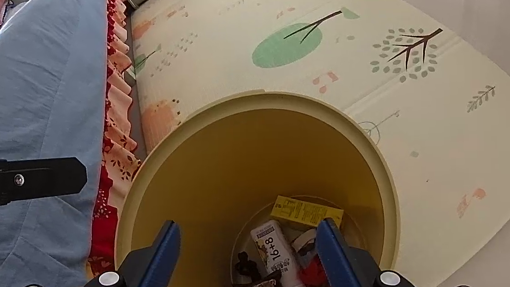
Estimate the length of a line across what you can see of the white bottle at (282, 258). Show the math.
Real span ≈ 4.8 cm
Opposite edges: (265, 266), (293, 254)
Apparent span = sqrt((293 - 265)^2 + (266 - 254)^2) = 30 px
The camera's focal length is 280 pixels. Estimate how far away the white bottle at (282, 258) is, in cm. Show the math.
Distance from the camera = focal length * real span / apparent span = 280 * 4.8 / 30 = 44.8 cm
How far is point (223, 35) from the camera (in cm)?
87.7
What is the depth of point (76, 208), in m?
0.34
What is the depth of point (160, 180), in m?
0.33
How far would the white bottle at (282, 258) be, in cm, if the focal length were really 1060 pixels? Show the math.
Distance from the camera = focal length * real span / apparent span = 1060 * 4.8 / 30 = 169.6 cm
